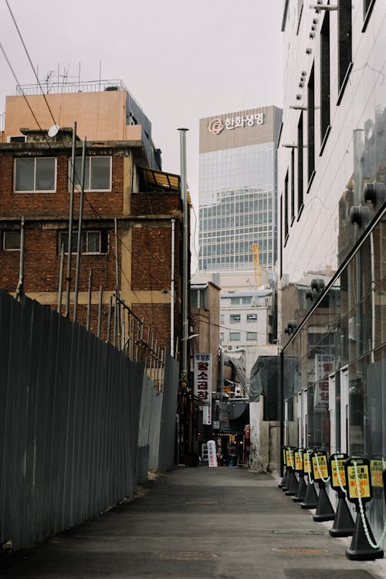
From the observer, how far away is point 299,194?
2606 cm

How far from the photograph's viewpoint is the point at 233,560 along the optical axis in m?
9.30

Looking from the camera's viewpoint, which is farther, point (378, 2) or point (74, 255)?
point (74, 255)

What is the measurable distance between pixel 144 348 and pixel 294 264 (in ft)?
20.4

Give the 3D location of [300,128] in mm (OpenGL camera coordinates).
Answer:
(3177, 4748, -25609)

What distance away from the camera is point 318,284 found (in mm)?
19266

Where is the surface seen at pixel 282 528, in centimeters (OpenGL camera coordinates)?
(131, -347, -1262)

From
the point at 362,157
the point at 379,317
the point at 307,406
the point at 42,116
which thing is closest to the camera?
the point at 379,317

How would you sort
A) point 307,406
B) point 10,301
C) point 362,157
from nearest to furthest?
1. point 10,301
2. point 362,157
3. point 307,406

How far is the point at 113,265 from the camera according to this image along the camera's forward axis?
41.4 metres

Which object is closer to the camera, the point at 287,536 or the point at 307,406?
the point at 287,536

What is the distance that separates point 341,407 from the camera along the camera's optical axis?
590 inches

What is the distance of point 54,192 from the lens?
139ft

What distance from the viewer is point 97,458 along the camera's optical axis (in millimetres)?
14031

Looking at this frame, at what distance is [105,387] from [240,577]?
683 centimetres

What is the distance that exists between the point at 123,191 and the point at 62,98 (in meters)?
18.7

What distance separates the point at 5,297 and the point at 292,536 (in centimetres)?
542

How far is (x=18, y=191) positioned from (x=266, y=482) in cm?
2297

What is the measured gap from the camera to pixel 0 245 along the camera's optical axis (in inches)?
1638

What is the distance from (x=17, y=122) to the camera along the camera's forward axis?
57125 mm

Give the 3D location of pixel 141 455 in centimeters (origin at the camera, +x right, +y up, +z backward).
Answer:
(-128, -414, -2158)

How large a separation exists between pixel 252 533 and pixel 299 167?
52.7 feet

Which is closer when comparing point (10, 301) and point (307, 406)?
point (10, 301)
